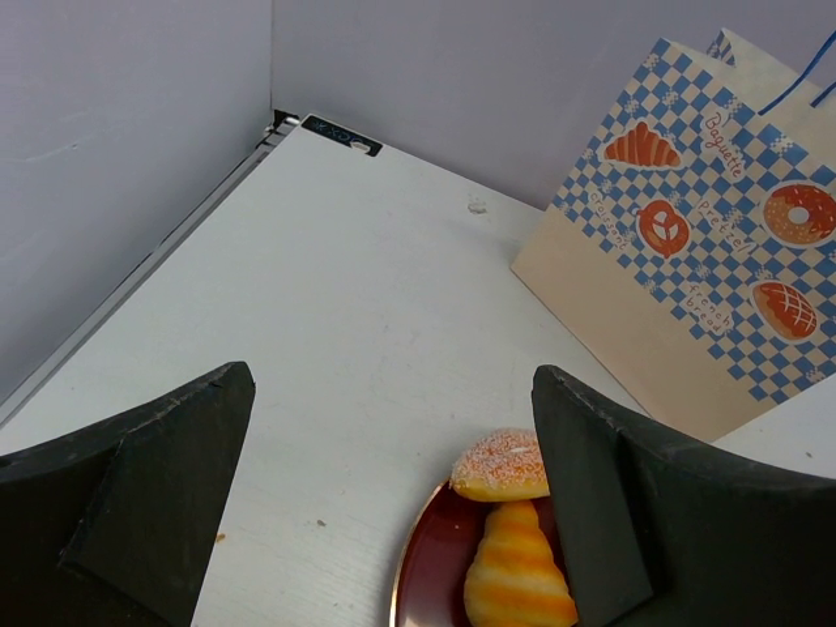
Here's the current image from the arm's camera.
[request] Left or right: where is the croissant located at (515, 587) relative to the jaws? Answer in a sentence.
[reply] Aligning the TCP with the croissant located at (515, 587) requires a shift to the right.
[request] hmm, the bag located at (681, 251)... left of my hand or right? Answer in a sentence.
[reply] For alignment with the bag located at (681, 251), the direction of travel is right.
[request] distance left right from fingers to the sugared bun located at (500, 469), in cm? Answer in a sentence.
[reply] Compared with the fingertips, the sugared bun located at (500, 469) sits off to the side by 7.4 centimetres right.
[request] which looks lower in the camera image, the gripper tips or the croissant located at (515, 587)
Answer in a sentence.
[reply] In the camera image, the croissant located at (515, 587) appears lower than the gripper tips.
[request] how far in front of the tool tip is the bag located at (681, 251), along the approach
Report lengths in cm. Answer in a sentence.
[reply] The along-axis distance from the fingertips to the bag located at (681, 251) works out to 25.0 centimetres.
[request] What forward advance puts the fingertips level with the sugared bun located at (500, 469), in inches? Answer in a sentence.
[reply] The approach-axis offset between the TCP and the sugared bun located at (500, 469) is 2.9 inches.
